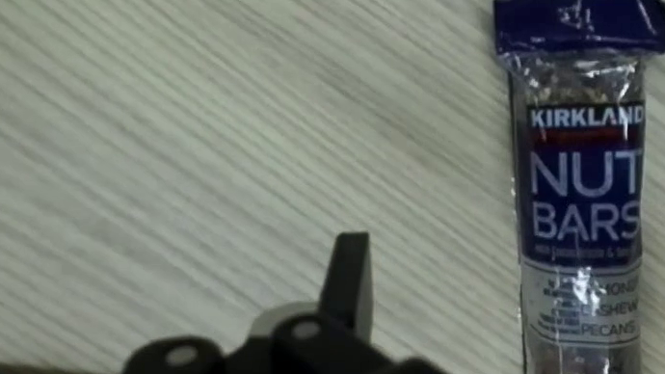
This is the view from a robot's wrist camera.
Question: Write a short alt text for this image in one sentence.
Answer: A Kirkland nut bar in its wrapper lies on a pale grained surface, with part of a dark gripper at the bottom.

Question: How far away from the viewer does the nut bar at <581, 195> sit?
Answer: approx. 0.180m

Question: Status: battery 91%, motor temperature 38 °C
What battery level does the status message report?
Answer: 91%

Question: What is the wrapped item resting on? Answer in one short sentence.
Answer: It is lying on a light surface with a streaky, wood-like grain.

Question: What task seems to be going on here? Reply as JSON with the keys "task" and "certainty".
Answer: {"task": "a gripper may be about to pick up a wrapped snack", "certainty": "low"}

